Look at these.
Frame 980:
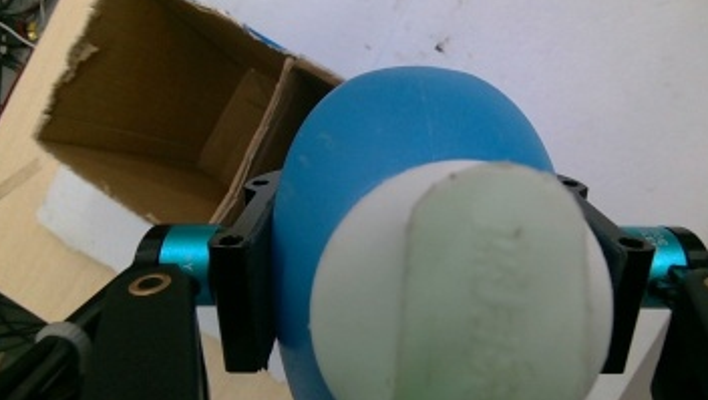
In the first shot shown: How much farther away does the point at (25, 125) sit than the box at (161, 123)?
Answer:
11.5cm
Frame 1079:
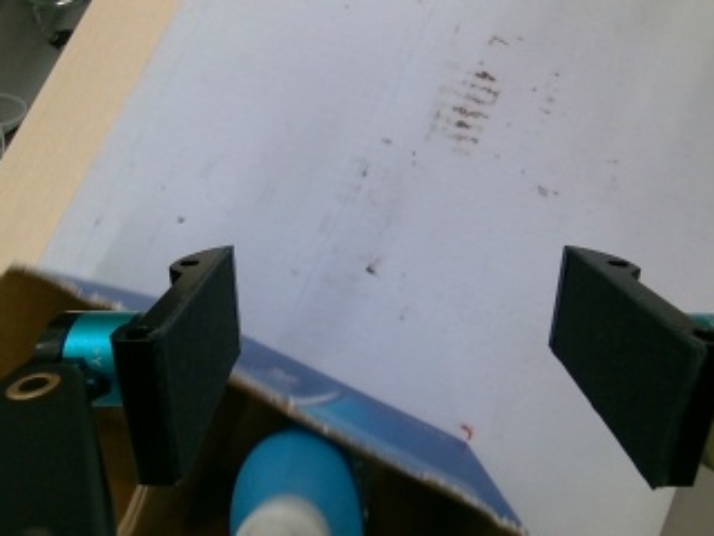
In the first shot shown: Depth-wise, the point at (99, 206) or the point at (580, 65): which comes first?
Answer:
the point at (580, 65)
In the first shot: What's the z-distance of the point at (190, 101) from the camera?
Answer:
32.2cm
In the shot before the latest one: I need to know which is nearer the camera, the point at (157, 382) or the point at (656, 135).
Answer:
the point at (157, 382)
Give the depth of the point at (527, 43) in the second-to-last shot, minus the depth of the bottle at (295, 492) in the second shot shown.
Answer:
16.3cm
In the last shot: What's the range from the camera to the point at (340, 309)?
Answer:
36.5cm
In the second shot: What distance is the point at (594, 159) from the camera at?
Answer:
37.2cm
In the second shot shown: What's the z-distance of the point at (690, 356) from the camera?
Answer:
7.0cm
